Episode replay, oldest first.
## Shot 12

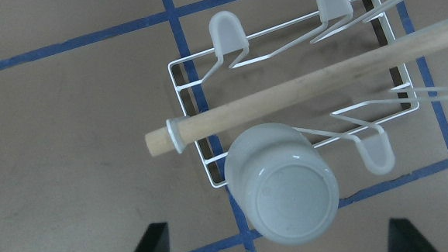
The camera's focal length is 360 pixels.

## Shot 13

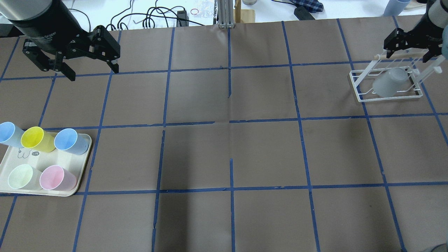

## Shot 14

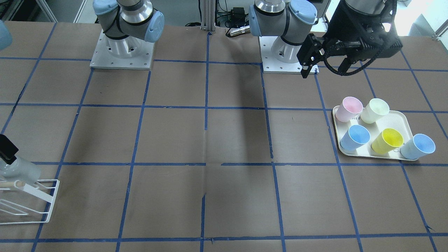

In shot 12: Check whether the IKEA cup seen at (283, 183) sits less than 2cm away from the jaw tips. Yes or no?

no

